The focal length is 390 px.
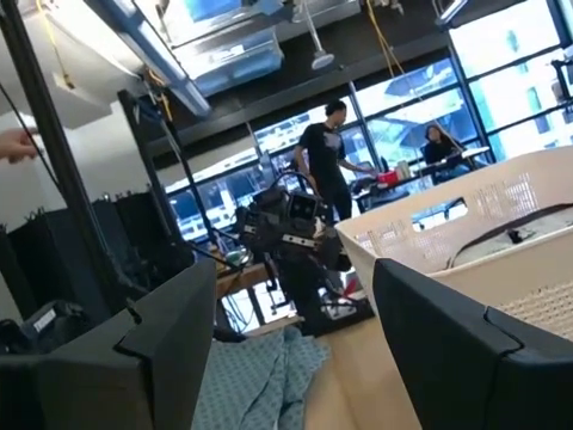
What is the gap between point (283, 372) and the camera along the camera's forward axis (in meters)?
0.574

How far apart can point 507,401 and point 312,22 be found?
454.8cm

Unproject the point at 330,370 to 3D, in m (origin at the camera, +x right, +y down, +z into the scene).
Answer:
(0.067, 0.242, 0.606)

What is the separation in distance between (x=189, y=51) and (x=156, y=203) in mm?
1640

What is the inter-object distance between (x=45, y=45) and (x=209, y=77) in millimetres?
1522

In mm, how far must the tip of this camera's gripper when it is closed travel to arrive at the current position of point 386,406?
431

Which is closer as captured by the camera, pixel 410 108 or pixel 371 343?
pixel 371 343

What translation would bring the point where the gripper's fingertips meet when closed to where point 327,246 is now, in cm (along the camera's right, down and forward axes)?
(5.8, 3.1, 50.2)

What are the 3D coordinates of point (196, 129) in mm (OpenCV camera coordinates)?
(-1025, -968, 4352)

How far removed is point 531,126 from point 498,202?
4.232 m

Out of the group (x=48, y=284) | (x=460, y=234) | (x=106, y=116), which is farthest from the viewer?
(x=106, y=116)

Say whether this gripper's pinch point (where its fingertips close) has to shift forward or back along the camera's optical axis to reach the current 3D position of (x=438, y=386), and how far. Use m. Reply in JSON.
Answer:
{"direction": "back", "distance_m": 0.033}

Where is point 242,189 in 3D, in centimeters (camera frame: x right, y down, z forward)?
(-49.2, -28.7, 432.3)

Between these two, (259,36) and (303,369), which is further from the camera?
(259,36)

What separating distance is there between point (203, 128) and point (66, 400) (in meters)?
4.520

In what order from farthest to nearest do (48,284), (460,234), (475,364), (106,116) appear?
1. (106,116)
2. (48,284)
3. (460,234)
4. (475,364)

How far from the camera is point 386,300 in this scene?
99 millimetres

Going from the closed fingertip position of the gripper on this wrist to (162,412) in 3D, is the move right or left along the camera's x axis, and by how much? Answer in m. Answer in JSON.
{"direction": "left", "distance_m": 0.026}

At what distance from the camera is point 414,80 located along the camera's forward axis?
13.863 ft

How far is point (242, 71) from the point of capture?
13.423 ft

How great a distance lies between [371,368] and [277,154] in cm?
386.2

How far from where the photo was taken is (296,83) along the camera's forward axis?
4.301 m

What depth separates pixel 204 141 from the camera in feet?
14.290

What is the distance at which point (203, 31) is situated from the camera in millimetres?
3621

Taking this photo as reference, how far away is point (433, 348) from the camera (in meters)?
0.078

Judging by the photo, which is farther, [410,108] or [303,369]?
[410,108]

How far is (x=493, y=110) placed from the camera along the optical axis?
4.123 metres
